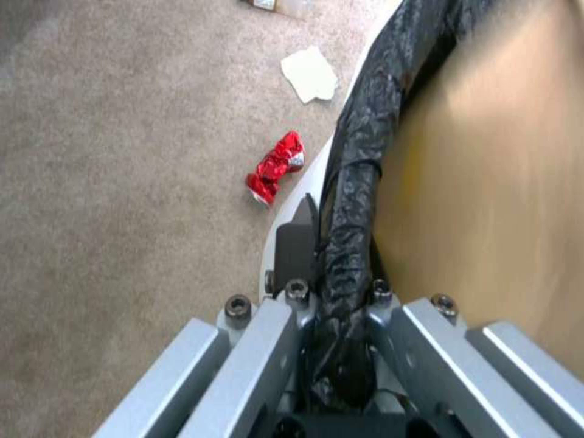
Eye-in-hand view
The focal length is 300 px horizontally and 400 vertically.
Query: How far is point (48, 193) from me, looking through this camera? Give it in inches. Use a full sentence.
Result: The estimated depth of point (48, 193) from the camera is 16.7 inches.
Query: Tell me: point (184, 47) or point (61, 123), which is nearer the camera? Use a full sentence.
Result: Point (184, 47) and point (61, 123) differ in depth, and the closer of them is point (61, 123).
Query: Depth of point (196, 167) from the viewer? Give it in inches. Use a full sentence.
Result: From the viewpoint of this photo, point (196, 167) is 19.8 inches away.
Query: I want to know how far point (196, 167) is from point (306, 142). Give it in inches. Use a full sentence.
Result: The straight-line distance between point (196, 167) and point (306, 142) is 8.5 inches.
